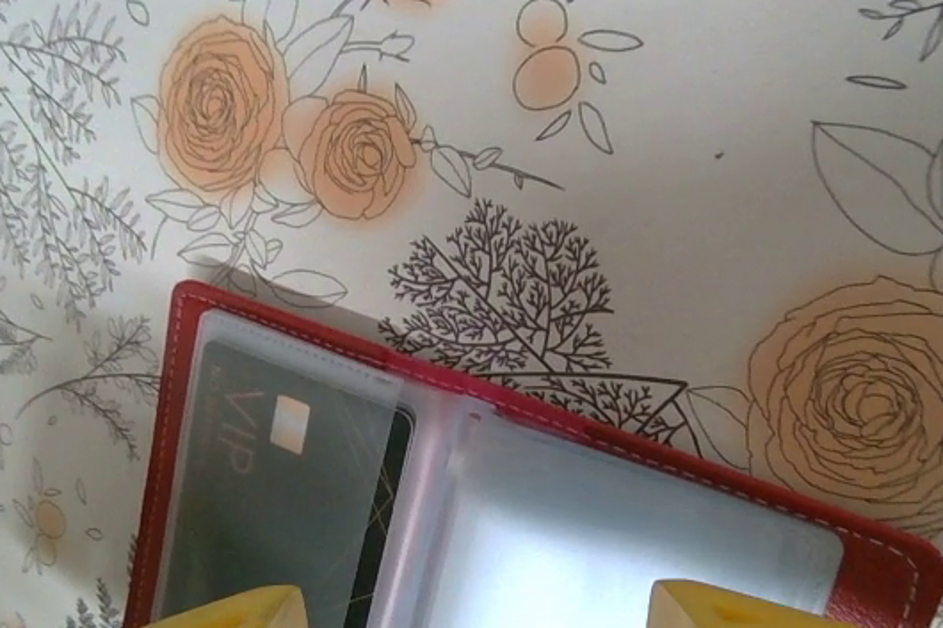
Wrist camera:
**Question:** Which side of the wallet is the midpoint between the thin credit card at (292, 458) and the wallet, right or left?
**Answer:** Left.

**Question:** If the wrist rolled 180 degrees so the camera is upside down, would the thin credit card at (292, 458) show up to the right or left of the wallet?
**Answer:** Right.

